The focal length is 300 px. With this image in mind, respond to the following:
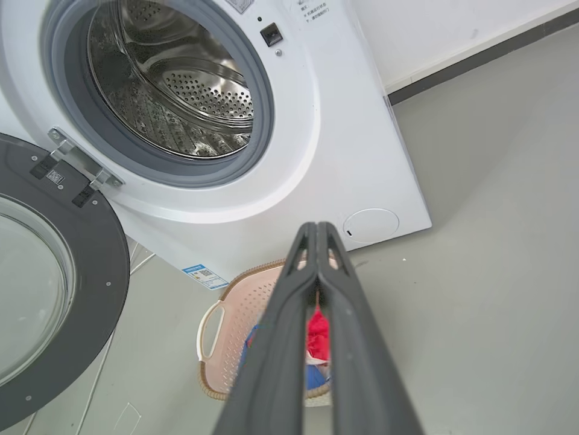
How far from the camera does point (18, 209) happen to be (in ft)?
1.566

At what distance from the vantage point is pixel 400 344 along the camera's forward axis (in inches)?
20.64

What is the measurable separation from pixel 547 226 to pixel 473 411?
0.349 meters

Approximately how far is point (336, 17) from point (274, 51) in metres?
0.093

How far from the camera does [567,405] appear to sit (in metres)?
0.353

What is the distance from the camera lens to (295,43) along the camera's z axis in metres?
0.379

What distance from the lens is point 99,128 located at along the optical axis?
53.1 centimetres

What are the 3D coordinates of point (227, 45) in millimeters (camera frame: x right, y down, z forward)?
(-81, -226, 391)

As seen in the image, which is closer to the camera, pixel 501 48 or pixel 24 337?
pixel 24 337

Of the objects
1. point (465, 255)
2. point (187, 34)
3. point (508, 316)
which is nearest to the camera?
point (508, 316)

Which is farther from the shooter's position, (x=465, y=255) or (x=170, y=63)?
(x=170, y=63)

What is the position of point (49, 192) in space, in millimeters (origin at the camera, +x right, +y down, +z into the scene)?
(-395, -41, 507)

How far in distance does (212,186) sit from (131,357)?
2.234ft

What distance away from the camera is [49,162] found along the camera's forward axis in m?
0.510

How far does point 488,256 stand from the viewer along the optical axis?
530 millimetres

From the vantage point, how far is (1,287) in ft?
1.539

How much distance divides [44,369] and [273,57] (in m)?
0.621

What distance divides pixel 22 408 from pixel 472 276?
804mm

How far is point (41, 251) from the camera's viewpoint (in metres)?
0.494

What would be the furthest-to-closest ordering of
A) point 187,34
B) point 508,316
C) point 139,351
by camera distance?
point 139,351 > point 187,34 > point 508,316

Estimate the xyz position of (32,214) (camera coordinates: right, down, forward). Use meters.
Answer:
(-0.408, -0.004, 0.488)

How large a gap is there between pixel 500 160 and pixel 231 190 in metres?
0.603

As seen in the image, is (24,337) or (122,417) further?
(122,417)
